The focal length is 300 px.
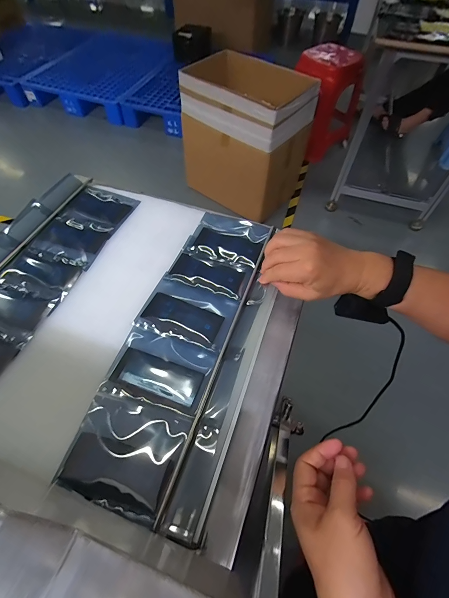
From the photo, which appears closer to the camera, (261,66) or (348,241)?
(261,66)

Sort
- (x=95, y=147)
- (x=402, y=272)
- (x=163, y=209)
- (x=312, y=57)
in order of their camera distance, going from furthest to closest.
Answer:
1. (x=95, y=147)
2. (x=312, y=57)
3. (x=163, y=209)
4. (x=402, y=272)

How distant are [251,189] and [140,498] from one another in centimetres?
135.3

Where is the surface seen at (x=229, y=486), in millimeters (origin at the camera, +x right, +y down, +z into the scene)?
(5, 203, 321)

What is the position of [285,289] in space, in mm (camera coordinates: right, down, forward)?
(81, -12, 393)

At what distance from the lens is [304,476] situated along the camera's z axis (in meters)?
0.28

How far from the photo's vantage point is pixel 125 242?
45.1 cm

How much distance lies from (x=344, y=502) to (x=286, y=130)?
50.74 inches

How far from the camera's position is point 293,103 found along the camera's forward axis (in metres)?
1.13

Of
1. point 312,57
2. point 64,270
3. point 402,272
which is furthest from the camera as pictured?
point 312,57

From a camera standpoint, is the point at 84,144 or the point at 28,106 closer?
the point at 28,106

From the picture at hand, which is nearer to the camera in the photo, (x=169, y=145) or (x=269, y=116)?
(x=269, y=116)

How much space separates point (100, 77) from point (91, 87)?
0.10 meters

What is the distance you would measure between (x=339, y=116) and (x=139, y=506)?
2235 mm

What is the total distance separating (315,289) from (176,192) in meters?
2.18

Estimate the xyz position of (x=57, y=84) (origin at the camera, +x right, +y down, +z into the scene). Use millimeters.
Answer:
(-1071, -1373, 1897)

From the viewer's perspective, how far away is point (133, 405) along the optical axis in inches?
12.68

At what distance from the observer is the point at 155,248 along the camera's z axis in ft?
1.48

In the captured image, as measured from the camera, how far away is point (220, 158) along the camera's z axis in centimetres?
136.0

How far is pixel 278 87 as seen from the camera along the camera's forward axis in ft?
4.58

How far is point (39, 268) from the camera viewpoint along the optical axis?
42.4 cm

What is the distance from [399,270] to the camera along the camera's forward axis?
0.36m

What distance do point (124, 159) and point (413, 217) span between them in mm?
1989
